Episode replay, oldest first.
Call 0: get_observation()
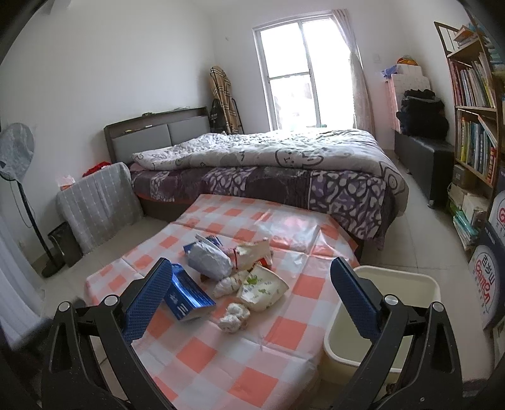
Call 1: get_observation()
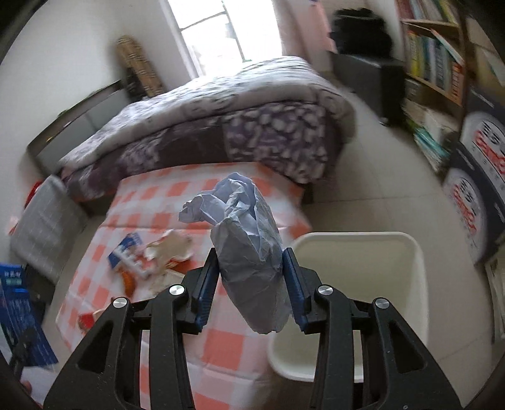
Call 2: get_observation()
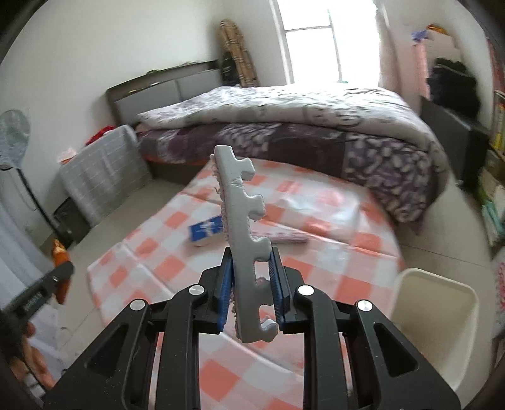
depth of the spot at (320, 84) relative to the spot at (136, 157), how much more 60.9 centimeters.
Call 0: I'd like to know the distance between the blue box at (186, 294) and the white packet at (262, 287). 14.5 centimeters.
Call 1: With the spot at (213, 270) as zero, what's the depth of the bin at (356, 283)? 20.8 centimeters.
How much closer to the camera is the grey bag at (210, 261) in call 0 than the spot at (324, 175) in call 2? 15.7 centimeters.
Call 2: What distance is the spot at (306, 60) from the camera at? 200.3 centimeters.
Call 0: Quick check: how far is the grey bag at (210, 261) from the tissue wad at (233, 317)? 13.7 centimeters.
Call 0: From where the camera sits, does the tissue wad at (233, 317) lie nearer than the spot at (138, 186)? Yes.
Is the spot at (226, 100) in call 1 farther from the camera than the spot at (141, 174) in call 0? No.
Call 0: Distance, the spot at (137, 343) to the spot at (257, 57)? 325.8 centimeters.
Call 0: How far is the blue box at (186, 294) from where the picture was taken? 32.6 centimeters.
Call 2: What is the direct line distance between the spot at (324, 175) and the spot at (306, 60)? 242.7 centimeters.
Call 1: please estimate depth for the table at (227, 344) 22.0 centimeters.
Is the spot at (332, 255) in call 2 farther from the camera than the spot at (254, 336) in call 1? Yes.
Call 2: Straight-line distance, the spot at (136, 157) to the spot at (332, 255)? 146.8 centimeters.
